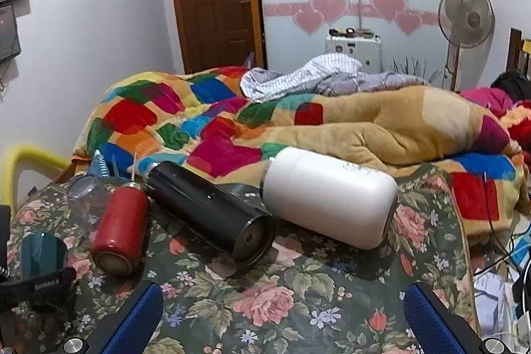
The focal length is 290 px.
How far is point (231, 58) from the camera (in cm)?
248.7
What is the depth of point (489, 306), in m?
0.38
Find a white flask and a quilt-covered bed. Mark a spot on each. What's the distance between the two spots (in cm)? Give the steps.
White flask: pixel (329, 196), depth ≈ 27.3 cm
Quilt-covered bed: pixel (289, 125), depth ≈ 75.4 cm
Offset in the image plane ≈ 20.6 cm
Depth offset = 75.4 - 27.3 = 48.1 cm
Distance = sqrt(offset in the image plane^2 + depth offset^2) = sqrt(20.6^2 + 48.1^2) = 52.3 cm
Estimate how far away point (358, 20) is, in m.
1.67
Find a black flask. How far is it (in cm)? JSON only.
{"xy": [215, 218], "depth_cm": 28.1}
